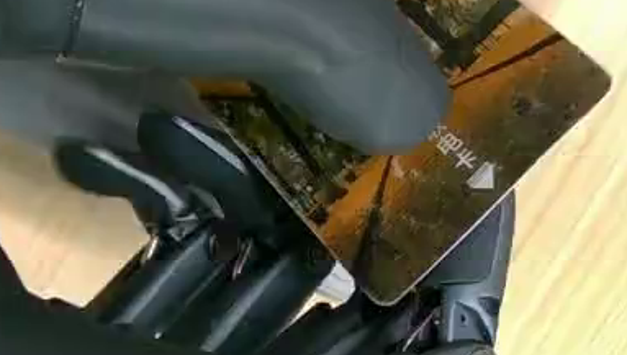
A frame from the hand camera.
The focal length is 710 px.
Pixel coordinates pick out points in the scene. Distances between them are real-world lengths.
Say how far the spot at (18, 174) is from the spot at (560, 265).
roughly 18.4cm

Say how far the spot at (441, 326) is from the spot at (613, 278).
roughly 16.4cm

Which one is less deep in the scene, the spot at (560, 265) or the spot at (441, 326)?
the spot at (441, 326)

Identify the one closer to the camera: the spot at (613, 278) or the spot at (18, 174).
the spot at (18, 174)

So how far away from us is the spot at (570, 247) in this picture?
roughly 25.7cm

